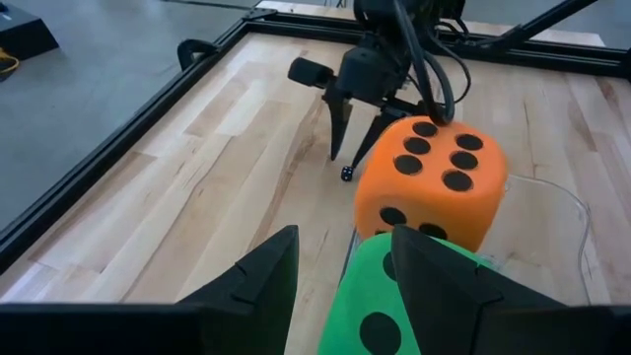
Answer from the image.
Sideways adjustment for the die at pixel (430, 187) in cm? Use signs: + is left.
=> -5.2
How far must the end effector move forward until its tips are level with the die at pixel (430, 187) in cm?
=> 7.0
